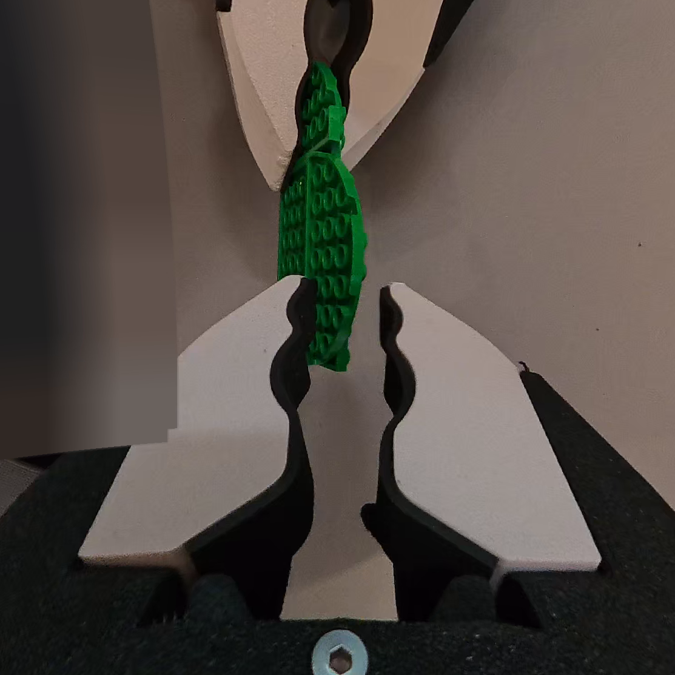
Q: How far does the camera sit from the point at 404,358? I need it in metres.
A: Roughly 0.097 metres.
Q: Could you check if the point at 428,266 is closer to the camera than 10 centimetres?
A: no
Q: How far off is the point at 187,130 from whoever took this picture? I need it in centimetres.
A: The camera is 25.1 centimetres from the point at 187,130.
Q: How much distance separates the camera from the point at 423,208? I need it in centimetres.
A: The point at 423,208 sits about 20.3 centimetres away.
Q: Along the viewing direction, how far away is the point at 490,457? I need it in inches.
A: It's 3.0 inches away.
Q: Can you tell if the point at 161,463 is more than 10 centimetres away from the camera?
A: no
